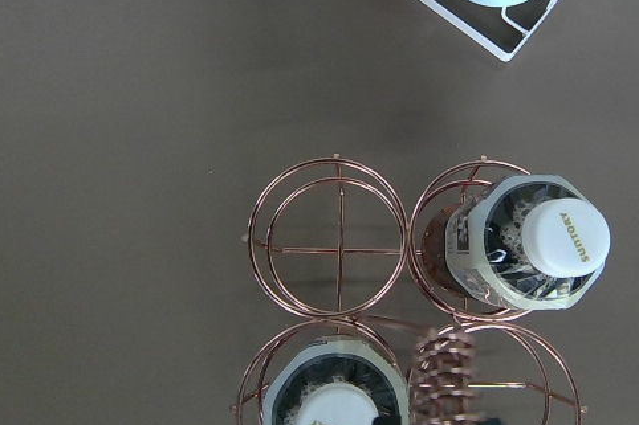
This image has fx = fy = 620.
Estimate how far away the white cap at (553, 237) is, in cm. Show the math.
Actual size ≈ 3.8 cm
Edge pixels: (522, 237), (609, 237)
Size in the image = 609 - 522 = 87 px
Depth = focal length · actual size / size in the image = 620 · 3.8 / 87 = 27.1 cm
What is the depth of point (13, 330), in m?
0.450
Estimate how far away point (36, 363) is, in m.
0.443
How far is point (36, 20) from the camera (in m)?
0.520
